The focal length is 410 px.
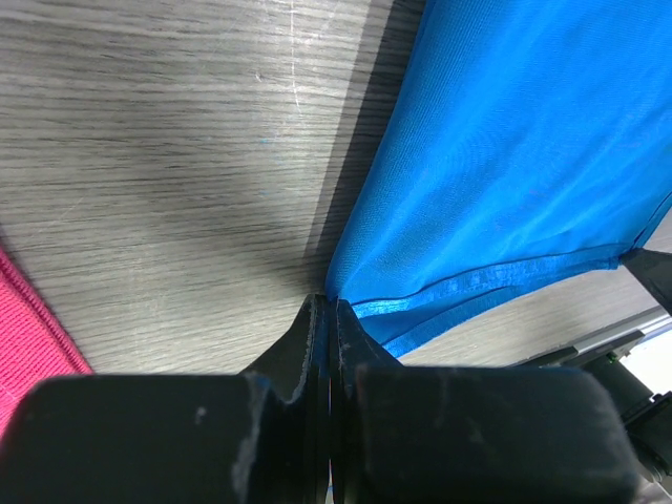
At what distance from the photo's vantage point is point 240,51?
0.288ft

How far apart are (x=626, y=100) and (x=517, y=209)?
6.0cm

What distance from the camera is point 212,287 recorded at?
0.131 metres

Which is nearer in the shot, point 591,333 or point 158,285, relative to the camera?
point 158,285

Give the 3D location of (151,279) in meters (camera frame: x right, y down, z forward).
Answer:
(-0.053, 0.007, 0.118)

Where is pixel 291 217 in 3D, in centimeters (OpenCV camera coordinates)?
(-1.4, -1.1, 12.7)

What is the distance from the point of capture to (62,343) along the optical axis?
114mm

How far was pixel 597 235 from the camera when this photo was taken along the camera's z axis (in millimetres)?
245

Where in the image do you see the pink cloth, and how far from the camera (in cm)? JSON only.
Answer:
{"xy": [30, 315], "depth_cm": 10.1}

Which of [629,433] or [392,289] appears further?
[629,433]

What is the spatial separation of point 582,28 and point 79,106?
0.145 metres

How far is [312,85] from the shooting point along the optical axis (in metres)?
0.101

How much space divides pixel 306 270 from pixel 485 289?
0.108 m

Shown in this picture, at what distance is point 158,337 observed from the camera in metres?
0.134

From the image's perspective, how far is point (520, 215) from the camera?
0.183m

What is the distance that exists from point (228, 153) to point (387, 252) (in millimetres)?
74

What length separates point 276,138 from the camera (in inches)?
4.17

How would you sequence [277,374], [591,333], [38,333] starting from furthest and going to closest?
[591,333] > [38,333] > [277,374]
